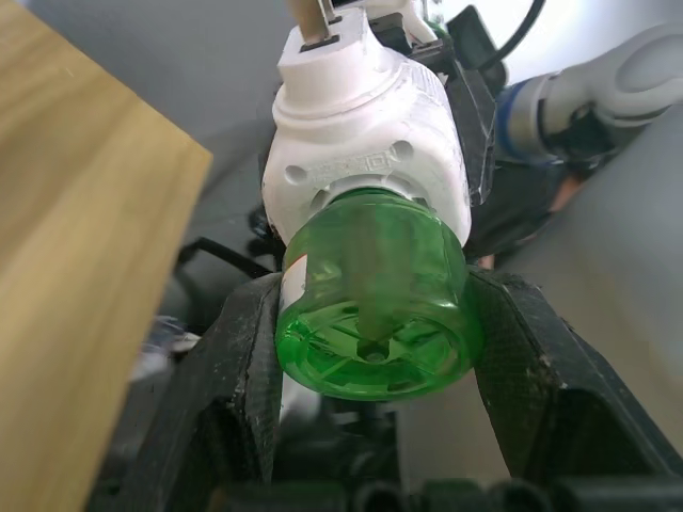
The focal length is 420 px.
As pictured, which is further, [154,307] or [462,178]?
[154,307]

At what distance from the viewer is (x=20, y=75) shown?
0.369 m

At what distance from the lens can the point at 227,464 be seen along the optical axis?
0.202 ft

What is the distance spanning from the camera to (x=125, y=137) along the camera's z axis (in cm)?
42.9

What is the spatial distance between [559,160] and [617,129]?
4.4cm

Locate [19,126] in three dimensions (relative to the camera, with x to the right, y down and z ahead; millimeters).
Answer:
(-262, -104, 338)

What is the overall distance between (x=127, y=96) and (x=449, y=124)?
0.476 meters

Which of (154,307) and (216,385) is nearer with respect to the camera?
(216,385)

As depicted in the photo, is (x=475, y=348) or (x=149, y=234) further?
(x=149, y=234)

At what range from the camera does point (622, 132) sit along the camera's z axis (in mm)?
261

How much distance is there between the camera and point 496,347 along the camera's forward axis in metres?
0.076

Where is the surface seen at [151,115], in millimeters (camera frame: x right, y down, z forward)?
(-220, -160, 483)

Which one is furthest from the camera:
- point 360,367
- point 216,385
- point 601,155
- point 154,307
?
point 154,307

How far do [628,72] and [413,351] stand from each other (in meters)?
0.260

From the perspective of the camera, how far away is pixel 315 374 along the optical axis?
3.42 inches

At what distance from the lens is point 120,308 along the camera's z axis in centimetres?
31.5

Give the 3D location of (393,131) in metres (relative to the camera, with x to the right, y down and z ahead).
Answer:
(0.011, -0.027, 0.092)

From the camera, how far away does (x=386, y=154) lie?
9.5 cm

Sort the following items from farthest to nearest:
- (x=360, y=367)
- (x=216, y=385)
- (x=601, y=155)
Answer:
(x=601, y=155), (x=360, y=367), (x=216, y=385)

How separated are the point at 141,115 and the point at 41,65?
0.324 feet

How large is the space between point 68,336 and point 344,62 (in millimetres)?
278

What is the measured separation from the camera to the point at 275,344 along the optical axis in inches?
3.13

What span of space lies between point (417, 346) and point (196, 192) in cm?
43.4
